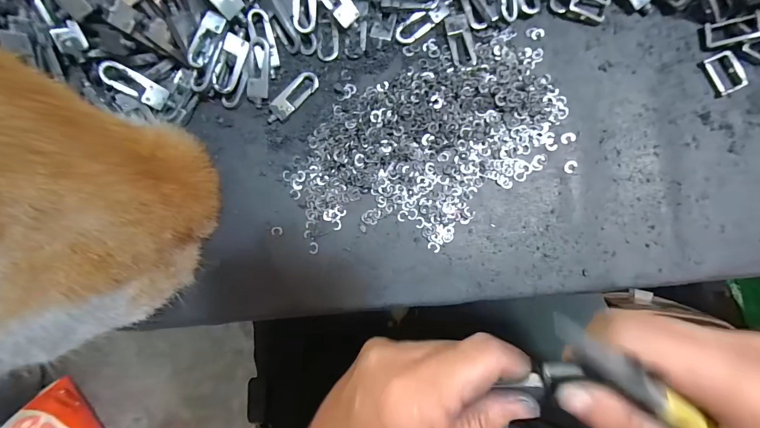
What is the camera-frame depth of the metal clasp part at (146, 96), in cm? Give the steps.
Edges: (98, 66), (166, 101)
Physical span across the view ≈ 5.1 cm
Span in pixels = sqrt((166 - 98)^2 + (101 - 66)^2) = 76 px
Focal length ≈ 340 px
Distance from the camera = focal length * physical span / span in pixels = 340 * 5.1 / 76 = 22.8 cm
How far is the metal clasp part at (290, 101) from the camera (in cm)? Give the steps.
Edges: (267, 121), (316, 75)
Physical span across the view ≈ 4.7 cm
Span in pixels = sqrt((316 - 267)^2 + (121 - 75)^2) = 67 px
Distance from the camera = focal length * physical span / span in pixels = 340 * 4.7 / 67 = 23.9 cm
